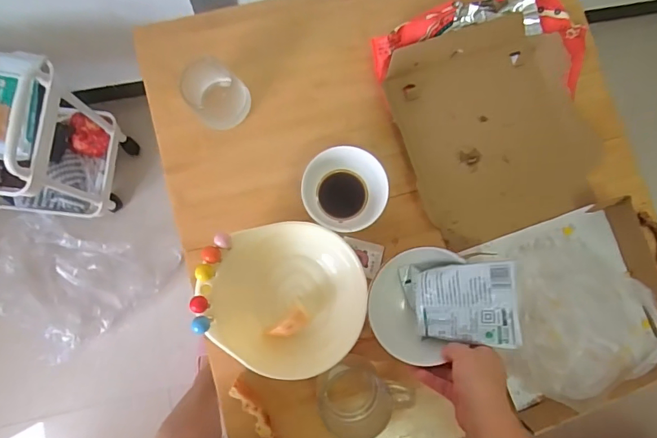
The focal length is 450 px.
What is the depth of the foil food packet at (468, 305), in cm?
53.4
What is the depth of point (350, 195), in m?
0.58
